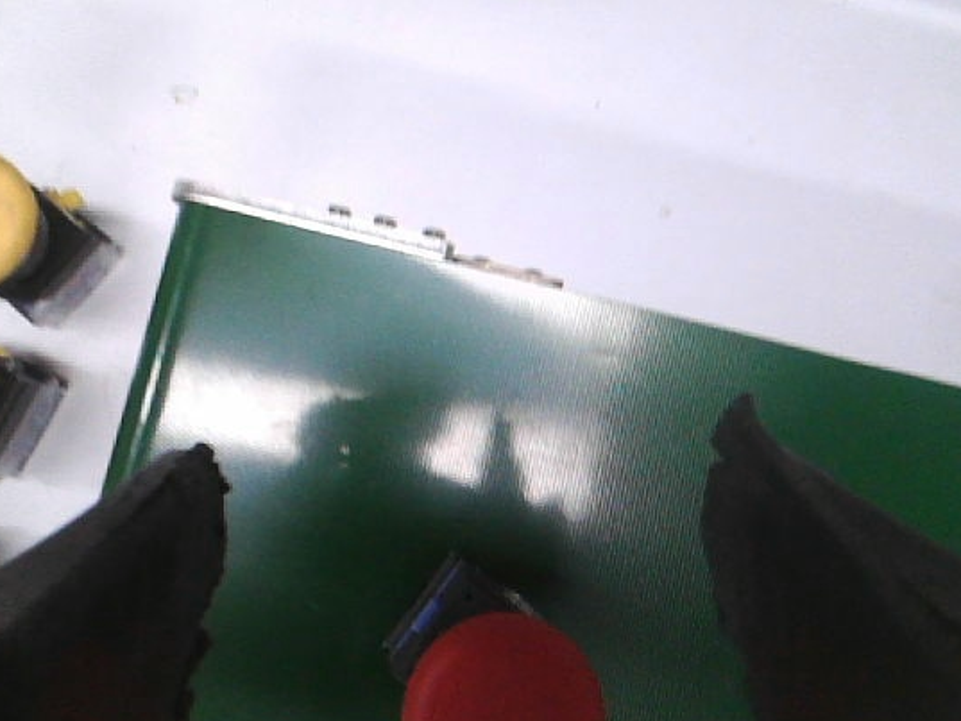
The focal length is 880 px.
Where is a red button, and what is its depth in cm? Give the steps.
Position in the image: (503, 693)
Edge pixels: (407, 691), (600, 691)
Apparent size = 600 − 407 = 193 px
Physical size ≈ 3.4 cm
Depth = focal length × physical size / apparent size = 880 × 3.4 / 193 = 15.5 cm
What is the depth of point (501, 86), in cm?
32.6
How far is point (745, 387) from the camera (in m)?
0.250
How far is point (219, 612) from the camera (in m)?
0.232
